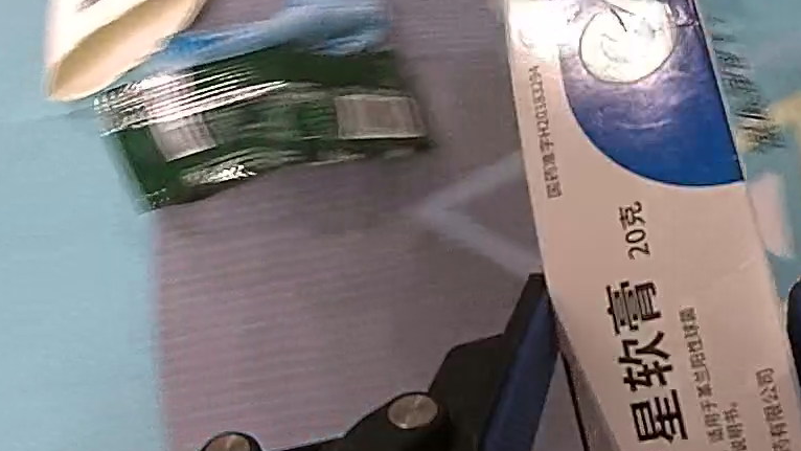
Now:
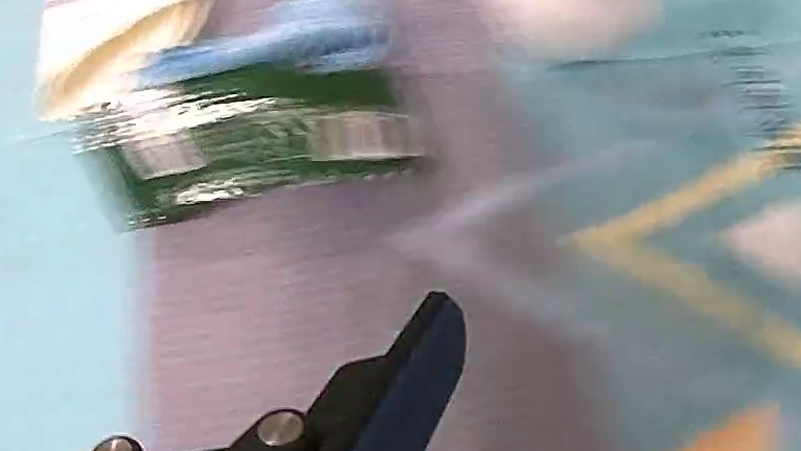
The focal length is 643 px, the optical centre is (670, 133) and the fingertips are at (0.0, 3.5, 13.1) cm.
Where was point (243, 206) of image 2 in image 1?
[254, 186]
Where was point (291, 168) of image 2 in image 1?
[300, 149]
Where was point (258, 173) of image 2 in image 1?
[270, 153]
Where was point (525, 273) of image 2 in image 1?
[520, 247]
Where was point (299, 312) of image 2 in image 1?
[313, 288]
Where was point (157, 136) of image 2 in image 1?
[178, 118]
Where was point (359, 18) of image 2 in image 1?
[360, 3]
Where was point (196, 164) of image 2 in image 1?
[212, 145]
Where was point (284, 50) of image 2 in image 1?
[295, 35]
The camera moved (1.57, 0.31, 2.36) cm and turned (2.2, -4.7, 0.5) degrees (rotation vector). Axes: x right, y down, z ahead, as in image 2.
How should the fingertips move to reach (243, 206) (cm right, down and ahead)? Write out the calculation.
Same point in image 1: (254, 186)
Lens distortion: too large to triangulate
Depth by eye ~ 20.5 cm
Right of the camera ~ -16.3 cm
Down from the camera ~ 2.8 cm
From the fingertips = (right, down, depth) - fingertips = (-16.3, 2.8, 20.5) - (0.0, 3.5, 13.1) = (-16.3, -0.7, 7.4) cm
Is that point where the fingertips would close? no
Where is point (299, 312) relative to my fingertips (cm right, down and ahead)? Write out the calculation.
Same point in image 1: (313, 288)
Lens distortion: too large to triangulate
Depth by eye ~ 18.9 cm
Right of the camera ~ -12.8 cm
Down from the camera ~ 6.2 cm
From the fingertips = (right, down, depth) - fingertips = (-12.8, 6.2, 18.9) - (0.0, 3.5, 13.1) = (-12.8, 2.7, 5.8) cm
Is that point where the fingertips would close? no
